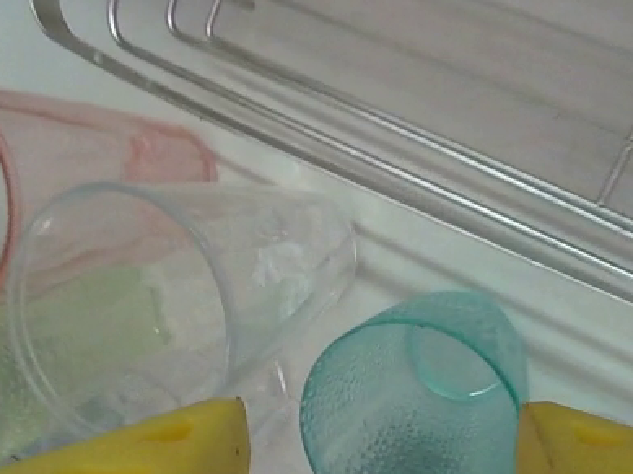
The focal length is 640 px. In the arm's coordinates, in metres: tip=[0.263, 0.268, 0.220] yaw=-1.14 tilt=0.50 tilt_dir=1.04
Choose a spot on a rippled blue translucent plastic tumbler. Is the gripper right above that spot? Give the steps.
Rippled blue translucent plastic tumbler: pixel (410, 406)
Where the gripper would land: (514, 250)
Offset right in the picture ≈ -0.042 m
Offset up in the picture ≈ -0.069 m
Picture right, in the arm's axes = (cos(yaw), sin(yaw)) = (cos(-1.14), sin(-1.14)) = (0.418, -0.909)
Picture up, in the arm's axes = (-sin(yaw), cos(yaw)) = (0.909, 0.418)
Move = offset right × picture right + offset up × picture up = -0.042 × (0.418, -0.909) + (-0.069) × (0.909, 0.418) = (-0.080, 0.009) m
Goal = tip + move = (0.263, 0.268) + (-0.080, 0.009) = (0.183, 0.277) m
Distance to move = √((-0.080)² + 0.009²) = 0.081 m
Lined up (within 0.02 m)? 0.081 ≥ 0.02, so no
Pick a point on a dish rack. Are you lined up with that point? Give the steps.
Dish rack: pixel (594, 38)
Where the gripper would land: (514, 250)
Offset right in the picture ≈ 0.032 m
Offset up in the picture ≈ 0.092 m
Picture right, in the arm's axes = (cos(yaw), sin(yaw)) = (cos(-1.14), sin(-1.14)) = (0.418, -0.909)
Picture up, in the arm's axes = (-sin(yaw), cos(yaw)) = (0.909, 0.418)
Move = offset right × picture right + offset up × picture up = 0.032 × (0.418, -0.909) + 0.092 × (0.909, 0.418) = (0.097, 0.009) m
Goal = tip + move = (0.263, 0.268) + (0.097, 0.009) = (0.360, 0.277) m
Distance to move = √(0.097² + 0.009²) = 0.097 m
Lined up (within 0.02 m)? 0.097 ≥ 0.02, so no
